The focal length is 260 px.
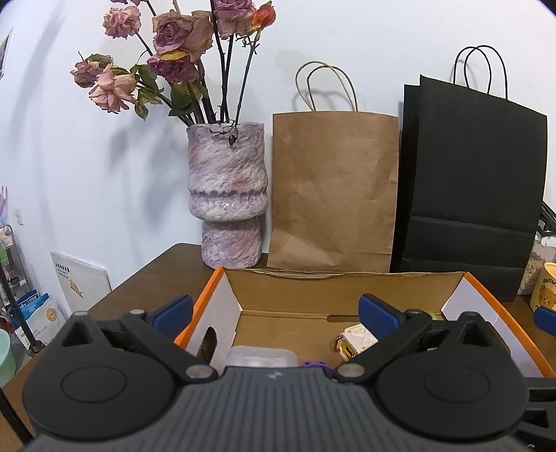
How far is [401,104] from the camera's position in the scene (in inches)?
14.61

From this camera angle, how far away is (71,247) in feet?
2.421

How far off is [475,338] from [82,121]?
0.873 meters

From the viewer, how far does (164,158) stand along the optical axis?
1.709ft

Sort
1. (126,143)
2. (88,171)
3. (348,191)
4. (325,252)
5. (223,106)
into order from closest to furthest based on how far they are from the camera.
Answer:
(223,106) → (348,191) → (325,252) → (126,143) → (88,171)

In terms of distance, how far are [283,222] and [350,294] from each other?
0.185m

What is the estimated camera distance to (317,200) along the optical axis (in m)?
0.403

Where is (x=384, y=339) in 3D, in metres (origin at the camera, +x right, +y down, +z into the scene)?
(0.036, 0.036, 0.076)

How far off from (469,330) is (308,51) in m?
0.469

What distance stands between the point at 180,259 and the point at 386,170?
0.399 meters

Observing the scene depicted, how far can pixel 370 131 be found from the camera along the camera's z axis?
353 mm

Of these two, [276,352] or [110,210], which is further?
[110,210]

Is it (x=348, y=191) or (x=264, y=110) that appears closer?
(x=348, y=191)

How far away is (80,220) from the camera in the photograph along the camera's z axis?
671 mm

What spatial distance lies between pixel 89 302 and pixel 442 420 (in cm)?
111.1

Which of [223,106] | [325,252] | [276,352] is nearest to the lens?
[276,352]

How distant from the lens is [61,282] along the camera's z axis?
0.841 metres

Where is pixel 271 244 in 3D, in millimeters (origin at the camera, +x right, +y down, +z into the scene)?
(-8, 21, 454)

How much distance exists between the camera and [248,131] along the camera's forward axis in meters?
0.359

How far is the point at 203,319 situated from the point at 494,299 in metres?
0.325

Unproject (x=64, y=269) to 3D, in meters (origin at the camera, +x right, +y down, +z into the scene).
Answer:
(-0.869, 0.154, 0.793)

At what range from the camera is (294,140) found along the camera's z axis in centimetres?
40.0

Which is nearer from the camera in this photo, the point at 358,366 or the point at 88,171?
the point at 358,366
